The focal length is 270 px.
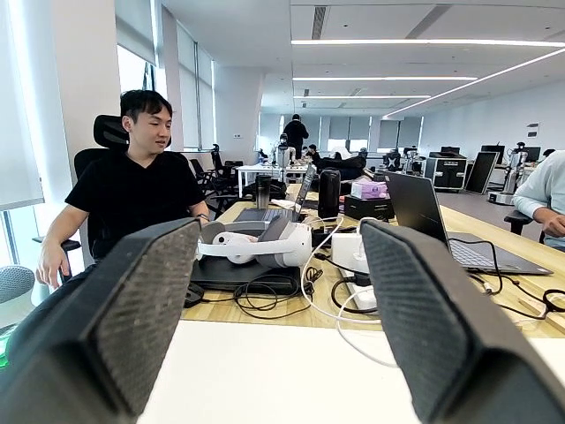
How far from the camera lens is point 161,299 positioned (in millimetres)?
72

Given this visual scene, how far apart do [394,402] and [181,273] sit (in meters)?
0.36

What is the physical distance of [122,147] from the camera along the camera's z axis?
1.04m

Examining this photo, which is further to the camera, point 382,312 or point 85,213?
point 85,213

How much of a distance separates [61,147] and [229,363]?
132.9 centimetres

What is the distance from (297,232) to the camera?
0.64 m

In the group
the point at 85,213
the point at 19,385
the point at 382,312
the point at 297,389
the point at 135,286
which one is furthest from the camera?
the point at 85,213

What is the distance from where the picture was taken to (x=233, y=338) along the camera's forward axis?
437 millimetres

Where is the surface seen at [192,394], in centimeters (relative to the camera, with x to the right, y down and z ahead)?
(-10.9, 21.8, 33.4)

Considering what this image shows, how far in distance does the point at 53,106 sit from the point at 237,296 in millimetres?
1250

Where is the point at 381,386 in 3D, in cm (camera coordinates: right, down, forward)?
(13.0, 21.6, 34.6)

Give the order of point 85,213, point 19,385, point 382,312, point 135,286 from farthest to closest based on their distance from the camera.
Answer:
point 85,213 → point 382,312 → point 135,286 → point 19,385

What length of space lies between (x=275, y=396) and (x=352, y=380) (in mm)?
104

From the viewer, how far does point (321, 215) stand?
1156 mm

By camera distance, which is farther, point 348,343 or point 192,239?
point 348,343

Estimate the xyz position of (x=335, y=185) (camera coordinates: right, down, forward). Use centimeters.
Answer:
(22.5, -14.0, 110.8)

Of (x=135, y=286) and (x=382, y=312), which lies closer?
(x=135, y=286)

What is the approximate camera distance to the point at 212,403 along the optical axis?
0.32 metres

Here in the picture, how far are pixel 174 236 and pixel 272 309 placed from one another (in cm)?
47.3

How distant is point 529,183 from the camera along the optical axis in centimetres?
121.6

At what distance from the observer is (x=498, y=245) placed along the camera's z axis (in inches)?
35.40

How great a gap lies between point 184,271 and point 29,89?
1597mm

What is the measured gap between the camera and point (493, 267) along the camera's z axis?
0.70 m
